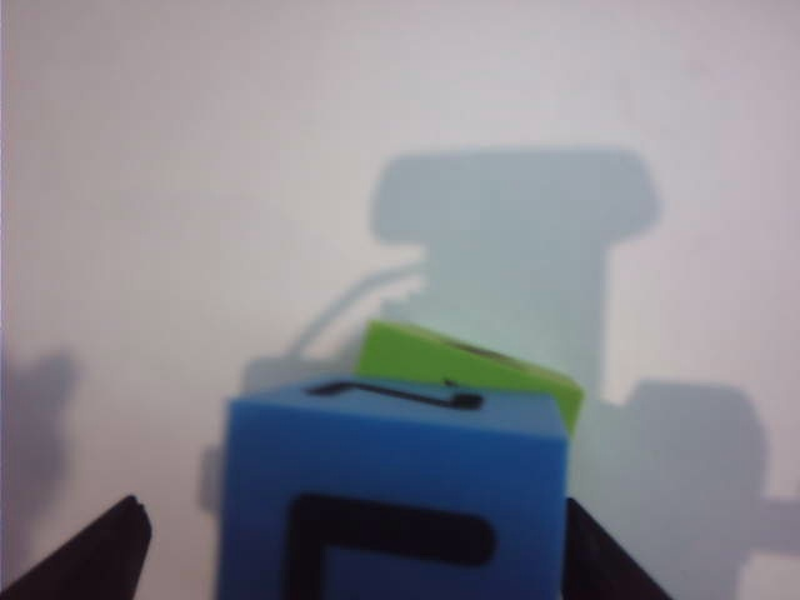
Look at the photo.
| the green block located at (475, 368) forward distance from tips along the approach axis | 4.3cm |
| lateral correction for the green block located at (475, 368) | right |
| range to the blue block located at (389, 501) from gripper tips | 1.7cm |
